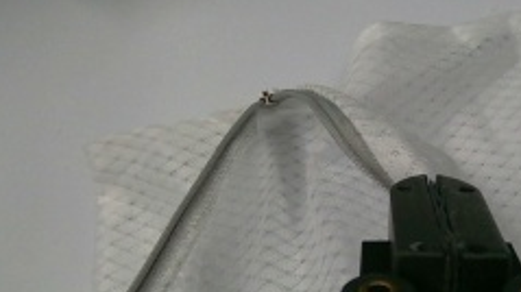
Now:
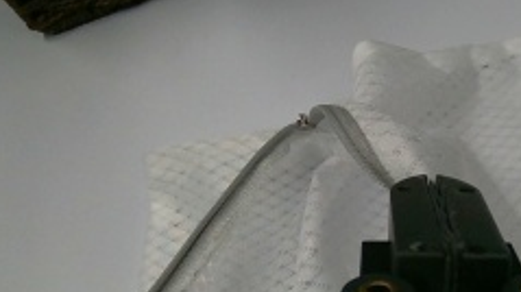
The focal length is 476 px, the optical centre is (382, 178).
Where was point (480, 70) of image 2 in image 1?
[520, 38]
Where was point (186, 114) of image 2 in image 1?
[202, 72]
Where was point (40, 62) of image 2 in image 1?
[47, 12]
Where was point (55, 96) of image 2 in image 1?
[63, 50]
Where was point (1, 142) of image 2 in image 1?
[6, 97]
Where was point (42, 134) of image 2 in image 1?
[49, 89]
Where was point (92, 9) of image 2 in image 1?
out of view
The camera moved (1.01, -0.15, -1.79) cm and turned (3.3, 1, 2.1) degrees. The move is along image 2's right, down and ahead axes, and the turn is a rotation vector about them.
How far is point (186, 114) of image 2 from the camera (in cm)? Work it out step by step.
In image 1: (202, 72)
Lens distortion: small
Without the rotation = (202, 72) rotated by (-3.3, -1, -2.1) degrees = (191, 107)
Disparity in y = 107 - 114 = -7 px, too small to triangulate
Depth by eye ≈ 26.7 cm
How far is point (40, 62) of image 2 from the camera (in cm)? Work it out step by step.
In image 1: (47, 12)
Lens distortion: small
Without the rotation = (47, 12) rotated by (-3.3, -1, -2.1) degrees = (35, 53)
Disparity in y = 53 - 62 = -9 px, too small to triangulate
Depth by eye ≈ 30.9 cm
